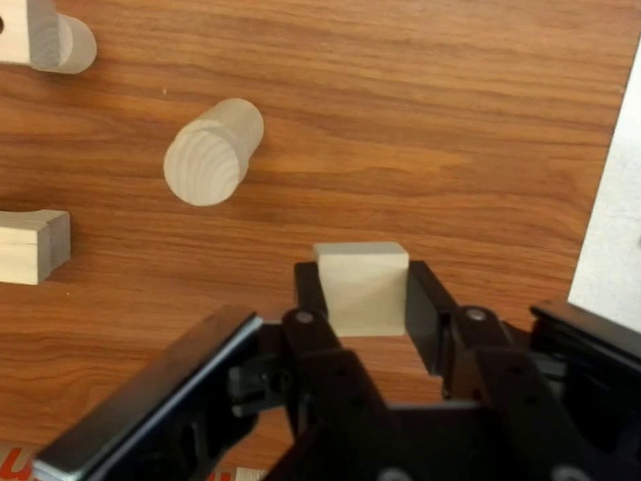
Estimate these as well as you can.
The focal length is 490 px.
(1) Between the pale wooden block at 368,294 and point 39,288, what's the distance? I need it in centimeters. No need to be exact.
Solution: 23 cm
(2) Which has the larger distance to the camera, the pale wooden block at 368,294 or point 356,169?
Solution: Looks like point 356,169.
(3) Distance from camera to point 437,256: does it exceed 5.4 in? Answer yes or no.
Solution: Yes.
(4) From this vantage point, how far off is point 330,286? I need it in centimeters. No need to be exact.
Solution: I'd estimate 17 cm.
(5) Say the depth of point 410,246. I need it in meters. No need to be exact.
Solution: Roughly 0.29 m.
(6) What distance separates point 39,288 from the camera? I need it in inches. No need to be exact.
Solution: Estimated at 11 in.
